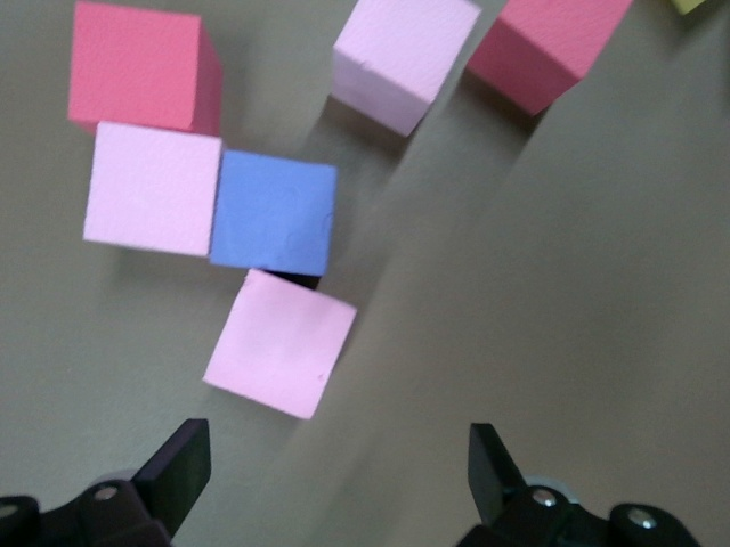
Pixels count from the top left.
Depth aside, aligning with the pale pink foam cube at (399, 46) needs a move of 0.03 metres to the right and 0.18 metres up.
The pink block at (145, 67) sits 0.21 metres from the gripper's fingertips.
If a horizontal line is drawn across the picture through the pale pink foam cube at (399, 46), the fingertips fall below it.
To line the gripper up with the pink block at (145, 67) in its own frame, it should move 0.10 metres to the left and 0.16 metres up.
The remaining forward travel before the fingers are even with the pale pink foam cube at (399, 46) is 0.08 metres.
